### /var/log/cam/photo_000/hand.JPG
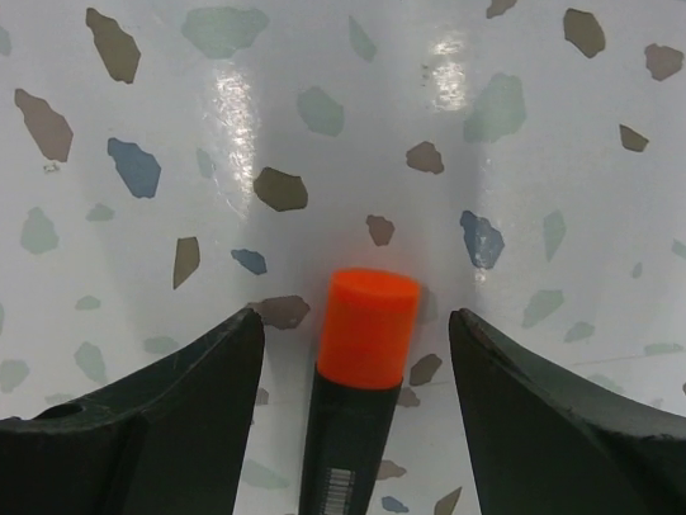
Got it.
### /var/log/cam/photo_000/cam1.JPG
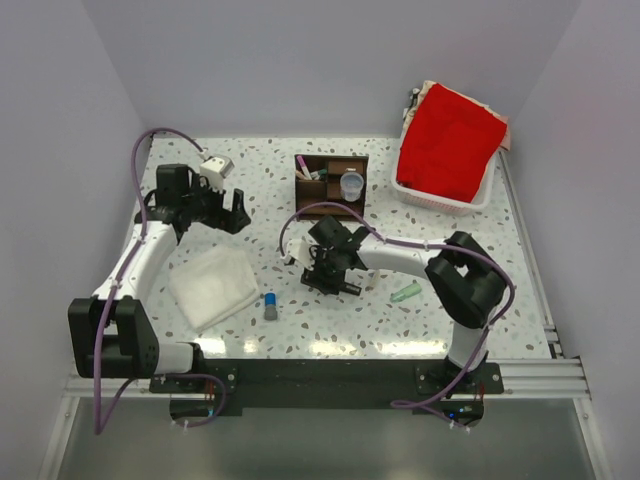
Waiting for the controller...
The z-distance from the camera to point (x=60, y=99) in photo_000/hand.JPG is 0.138m.
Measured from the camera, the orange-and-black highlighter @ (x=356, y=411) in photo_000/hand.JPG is 0.152m away.
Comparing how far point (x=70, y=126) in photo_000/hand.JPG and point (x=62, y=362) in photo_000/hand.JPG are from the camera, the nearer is point (x=70, y=126) in photo_000/hand.JPG.
